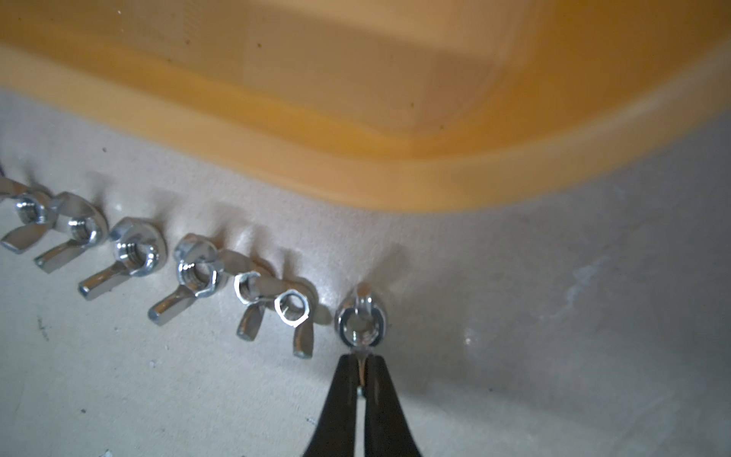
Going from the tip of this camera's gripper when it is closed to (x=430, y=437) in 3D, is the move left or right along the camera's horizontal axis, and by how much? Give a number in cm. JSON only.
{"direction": "right", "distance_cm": 3.0}

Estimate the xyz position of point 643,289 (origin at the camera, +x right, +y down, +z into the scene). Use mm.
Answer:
(100, 21, 91)

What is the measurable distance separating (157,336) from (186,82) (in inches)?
4.35

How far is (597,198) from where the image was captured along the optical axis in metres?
0.089

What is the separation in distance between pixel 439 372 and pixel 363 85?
0.109m

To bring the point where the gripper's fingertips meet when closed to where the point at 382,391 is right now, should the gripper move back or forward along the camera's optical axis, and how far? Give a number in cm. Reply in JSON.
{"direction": "back", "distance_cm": 2.0}

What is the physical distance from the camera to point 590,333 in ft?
0.314

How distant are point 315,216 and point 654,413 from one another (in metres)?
0.147

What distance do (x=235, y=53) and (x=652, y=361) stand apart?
7.32 inches

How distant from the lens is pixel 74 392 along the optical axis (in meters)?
0.140

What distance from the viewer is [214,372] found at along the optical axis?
12.4 cm

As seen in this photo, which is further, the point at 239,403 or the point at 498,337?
the point at 239,403

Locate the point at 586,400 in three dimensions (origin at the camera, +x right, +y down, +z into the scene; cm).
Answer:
(8.8, 6.3, 10.0)

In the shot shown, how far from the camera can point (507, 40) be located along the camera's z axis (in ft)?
0.268

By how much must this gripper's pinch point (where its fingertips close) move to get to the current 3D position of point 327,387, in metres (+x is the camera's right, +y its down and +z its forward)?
(-0.016, 0.017, 0.021)

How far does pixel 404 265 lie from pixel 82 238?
0.146 meters

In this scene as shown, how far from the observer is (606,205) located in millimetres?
89

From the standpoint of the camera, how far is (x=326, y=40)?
90 mm

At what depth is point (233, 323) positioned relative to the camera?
0.390ft

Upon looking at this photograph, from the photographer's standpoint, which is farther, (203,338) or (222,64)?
(203,338)

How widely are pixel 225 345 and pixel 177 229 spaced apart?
5.5cm

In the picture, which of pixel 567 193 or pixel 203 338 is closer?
pixel 567 193

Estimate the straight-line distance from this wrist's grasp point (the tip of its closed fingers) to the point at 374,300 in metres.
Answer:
0.025

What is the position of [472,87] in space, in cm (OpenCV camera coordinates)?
(3.7, -4.3, 8.5)

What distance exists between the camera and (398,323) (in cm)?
10.6
